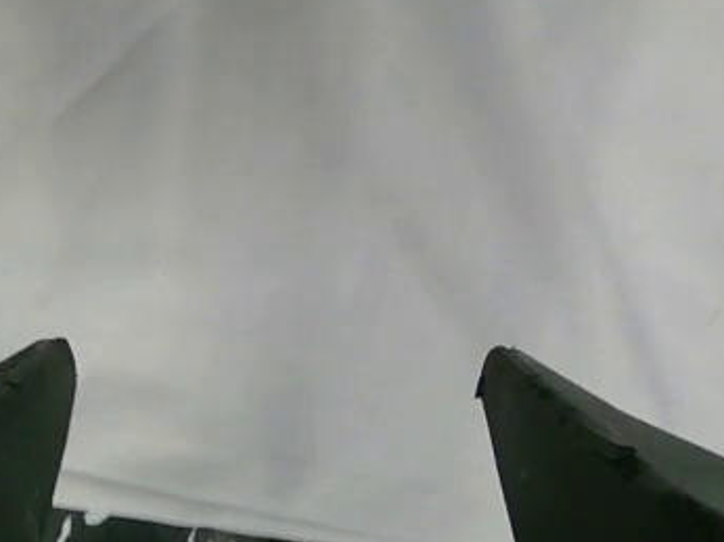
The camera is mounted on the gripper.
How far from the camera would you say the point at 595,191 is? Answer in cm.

23.6 cm

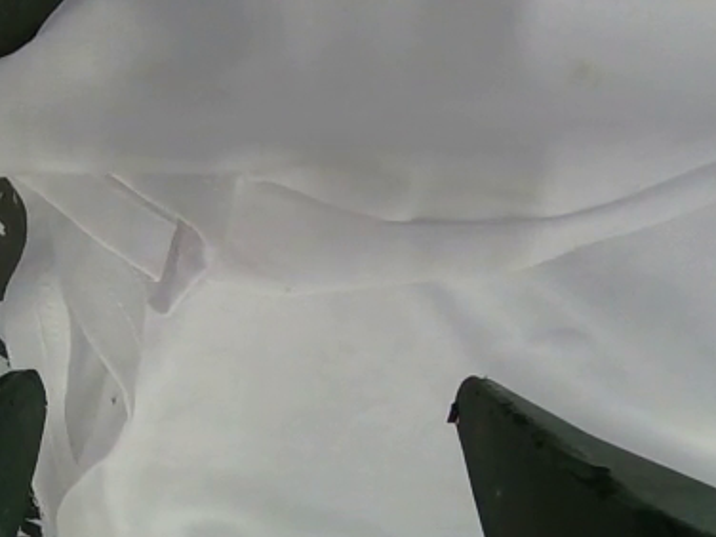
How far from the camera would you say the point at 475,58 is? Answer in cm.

17.9 cm

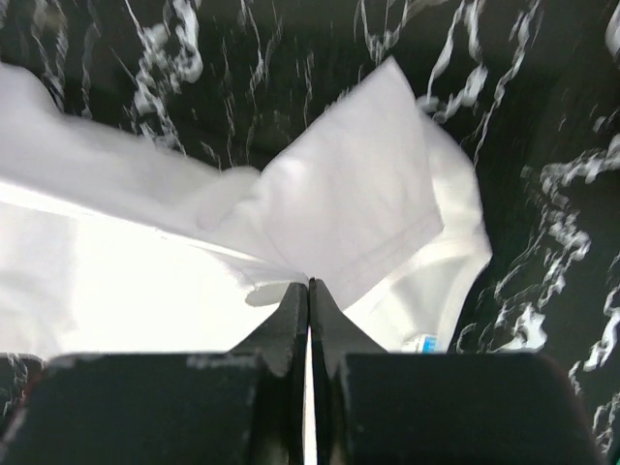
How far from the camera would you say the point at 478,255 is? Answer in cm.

28.6 cm

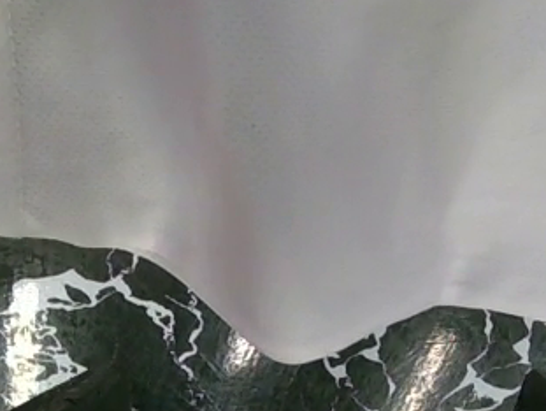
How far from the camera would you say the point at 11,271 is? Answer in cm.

18.3 cm

